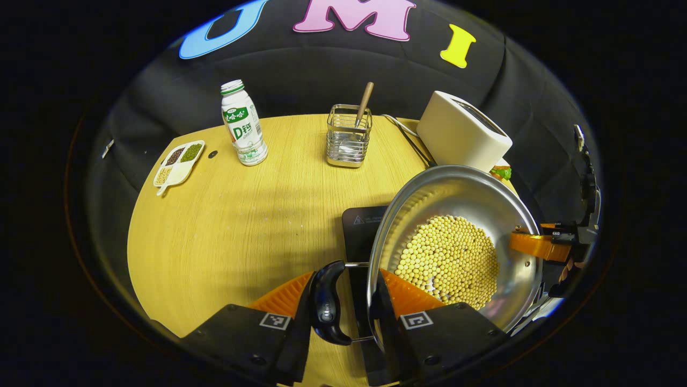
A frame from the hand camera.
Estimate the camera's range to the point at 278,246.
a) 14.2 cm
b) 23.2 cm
b
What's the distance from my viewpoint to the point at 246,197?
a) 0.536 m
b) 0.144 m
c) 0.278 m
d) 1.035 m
c
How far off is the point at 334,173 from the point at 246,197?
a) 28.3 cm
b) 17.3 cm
b
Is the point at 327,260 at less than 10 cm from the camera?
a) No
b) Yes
a
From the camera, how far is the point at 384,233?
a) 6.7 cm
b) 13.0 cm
b
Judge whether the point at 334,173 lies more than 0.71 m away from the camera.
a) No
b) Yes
a
